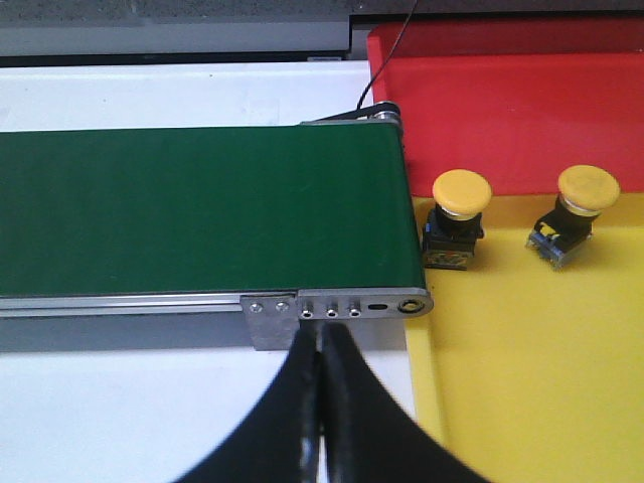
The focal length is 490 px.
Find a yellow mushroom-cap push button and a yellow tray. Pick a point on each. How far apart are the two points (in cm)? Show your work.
Yellow mushroom-cap push button: pixel (453, 231), depth ~ 34.4 cm
Yellow tray: pixel (526, 352), depth ~ 33.4 cm
Difference across the image ~ 9.3 cm
Depth difference = 34.4 - 33.4 = 1.0 cm
Total distance = sqrt(difference across the image**2 + depth difference**2) = sqrt(9.3**2 + 1.0**2) = 9.4 cm
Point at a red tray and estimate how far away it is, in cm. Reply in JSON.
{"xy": [510, 100], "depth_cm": 50.6}
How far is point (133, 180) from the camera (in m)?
0.351
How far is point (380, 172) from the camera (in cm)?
35.0
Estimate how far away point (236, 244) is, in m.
0.315
